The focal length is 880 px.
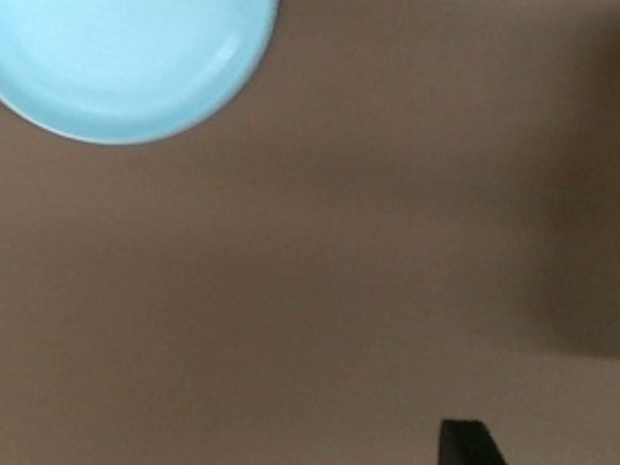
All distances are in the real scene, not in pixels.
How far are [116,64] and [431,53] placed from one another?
0.198 meters

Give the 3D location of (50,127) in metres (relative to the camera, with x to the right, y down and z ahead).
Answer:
(-0.153, -0.062, 0.501)

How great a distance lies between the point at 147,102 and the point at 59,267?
0.122m

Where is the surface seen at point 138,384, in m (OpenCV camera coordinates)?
(-0.116, 0.101, 0.591)

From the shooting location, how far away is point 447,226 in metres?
0.598

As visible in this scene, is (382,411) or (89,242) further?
(382,411)

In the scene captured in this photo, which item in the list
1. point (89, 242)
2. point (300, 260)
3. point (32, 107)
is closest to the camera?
point (32, 107)

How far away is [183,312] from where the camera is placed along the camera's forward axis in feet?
1.898

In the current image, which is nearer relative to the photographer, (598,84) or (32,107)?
(32,107)

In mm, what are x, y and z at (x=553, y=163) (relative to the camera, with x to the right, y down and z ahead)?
(162, -47, 599)

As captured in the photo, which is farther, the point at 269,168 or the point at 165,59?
the point at 269,168

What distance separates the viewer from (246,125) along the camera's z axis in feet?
1.779

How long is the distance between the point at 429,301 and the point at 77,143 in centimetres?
26.1

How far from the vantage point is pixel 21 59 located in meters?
0.491

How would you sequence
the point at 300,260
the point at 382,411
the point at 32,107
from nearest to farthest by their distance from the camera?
the point at 32,107 < the point at 300,260 < the point at 382,411

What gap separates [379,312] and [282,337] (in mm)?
68

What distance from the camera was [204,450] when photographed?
0.620 meters

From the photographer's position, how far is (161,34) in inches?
19.84

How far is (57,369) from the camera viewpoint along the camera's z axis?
22.58 inches

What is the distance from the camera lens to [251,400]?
2.014 ft

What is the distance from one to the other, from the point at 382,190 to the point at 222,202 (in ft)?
0.346

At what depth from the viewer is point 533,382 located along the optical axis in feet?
2.163

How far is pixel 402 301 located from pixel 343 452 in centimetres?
12.1
